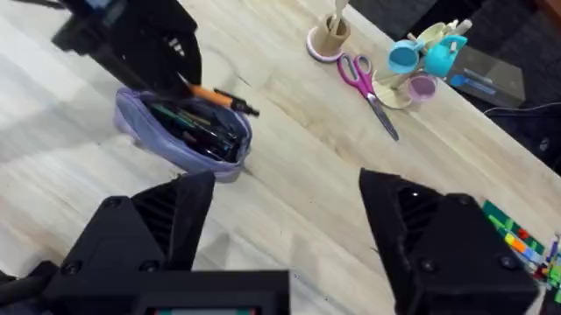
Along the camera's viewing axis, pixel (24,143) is 19 inches out.
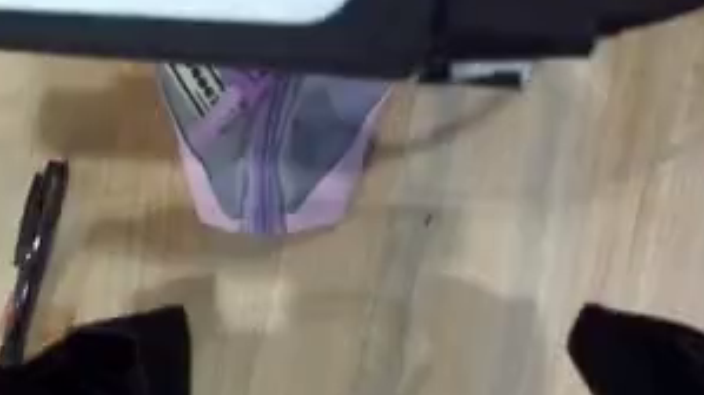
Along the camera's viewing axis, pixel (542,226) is 17 inches out.
